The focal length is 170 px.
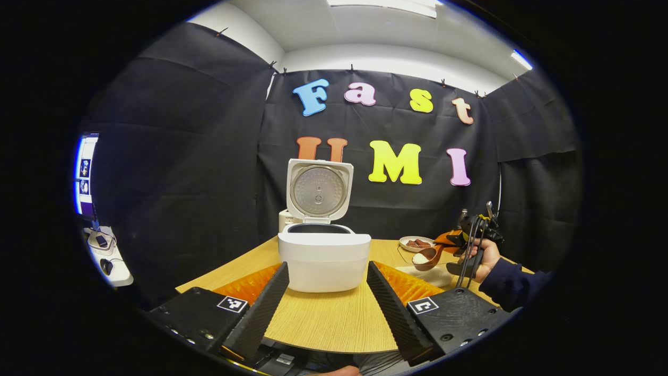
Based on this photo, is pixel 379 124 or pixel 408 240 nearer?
pixel 408 240

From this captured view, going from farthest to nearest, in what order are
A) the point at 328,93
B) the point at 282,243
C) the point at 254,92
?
the point at 328,93, the point at 254,92, the point at 282,243

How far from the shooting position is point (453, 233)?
31.1cm

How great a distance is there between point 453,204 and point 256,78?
5.457 ft

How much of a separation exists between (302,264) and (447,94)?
5.133 feet

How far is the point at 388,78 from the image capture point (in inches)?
38.91

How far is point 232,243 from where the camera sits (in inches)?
32.11

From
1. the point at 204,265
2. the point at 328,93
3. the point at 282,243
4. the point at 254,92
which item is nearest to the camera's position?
the point at 282,243

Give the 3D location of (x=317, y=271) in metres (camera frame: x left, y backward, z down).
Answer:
(0.038, -0.326, 0.206)

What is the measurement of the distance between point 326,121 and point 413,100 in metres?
0.671

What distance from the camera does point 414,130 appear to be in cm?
99.0

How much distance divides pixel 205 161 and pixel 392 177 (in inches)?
42.08

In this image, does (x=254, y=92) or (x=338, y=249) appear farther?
(x=254, y=92)

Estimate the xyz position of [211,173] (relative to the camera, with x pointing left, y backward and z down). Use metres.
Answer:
(0.640, -0.717, -0.088)

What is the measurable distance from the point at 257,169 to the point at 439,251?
1050mm

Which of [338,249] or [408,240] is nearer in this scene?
[338,249]

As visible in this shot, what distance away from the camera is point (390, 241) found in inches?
32.48

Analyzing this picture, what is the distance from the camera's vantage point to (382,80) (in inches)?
39.15

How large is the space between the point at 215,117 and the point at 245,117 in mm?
220

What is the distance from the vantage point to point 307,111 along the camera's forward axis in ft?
3.366

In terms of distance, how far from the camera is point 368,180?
3.291 ft

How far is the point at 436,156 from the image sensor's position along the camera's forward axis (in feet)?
3.139

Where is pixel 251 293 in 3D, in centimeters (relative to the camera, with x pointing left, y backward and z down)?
(5.5, -8.1, 7.9)
